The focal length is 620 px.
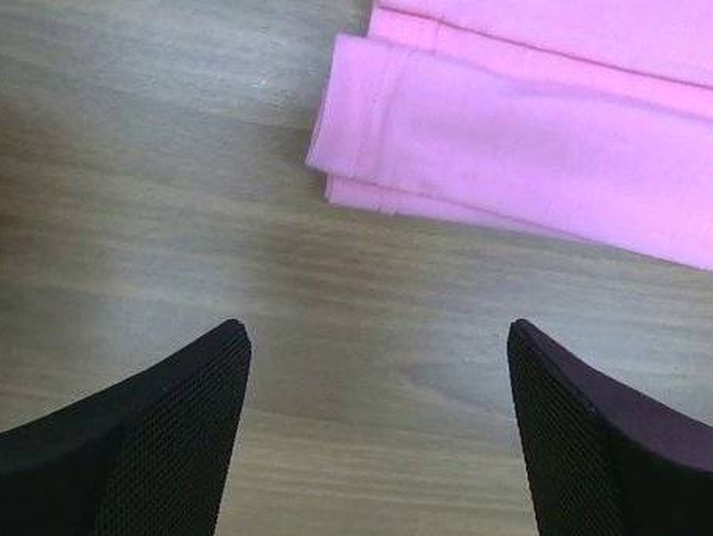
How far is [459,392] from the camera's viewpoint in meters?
0.24

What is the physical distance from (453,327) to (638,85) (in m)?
0.11

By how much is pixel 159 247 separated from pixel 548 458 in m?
0.15

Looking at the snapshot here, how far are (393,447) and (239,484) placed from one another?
61mm

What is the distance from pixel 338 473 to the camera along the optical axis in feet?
0.80

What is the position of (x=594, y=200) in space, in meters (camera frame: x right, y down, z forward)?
(0.088, -0.025, 0.220)

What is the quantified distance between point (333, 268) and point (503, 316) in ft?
0.22

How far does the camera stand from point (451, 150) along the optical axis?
213 millimetres

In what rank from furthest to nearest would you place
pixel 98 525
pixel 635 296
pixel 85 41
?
pixel 635 296, pixel 85 41, pixel 98 525

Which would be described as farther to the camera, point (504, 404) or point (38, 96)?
point (504, 404)

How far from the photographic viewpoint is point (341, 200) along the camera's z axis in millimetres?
215

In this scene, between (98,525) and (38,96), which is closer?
(98,525)

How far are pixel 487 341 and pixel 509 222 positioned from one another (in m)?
0.05

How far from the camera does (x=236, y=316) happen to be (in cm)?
22.5

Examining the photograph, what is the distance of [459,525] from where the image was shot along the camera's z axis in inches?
9.89

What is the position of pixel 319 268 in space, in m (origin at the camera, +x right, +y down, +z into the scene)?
(-0.013, 0.000, 0.223)

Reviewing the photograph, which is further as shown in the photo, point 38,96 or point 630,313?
point 630,313

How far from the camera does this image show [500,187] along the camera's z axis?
218mm

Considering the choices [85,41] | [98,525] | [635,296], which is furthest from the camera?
[635,296]

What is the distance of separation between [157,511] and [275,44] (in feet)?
0.51

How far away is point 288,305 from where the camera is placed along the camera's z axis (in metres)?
0.23

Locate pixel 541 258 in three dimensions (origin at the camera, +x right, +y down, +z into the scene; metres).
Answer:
(0.069, -0.004, 0.225)

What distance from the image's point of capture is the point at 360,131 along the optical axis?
0.21m
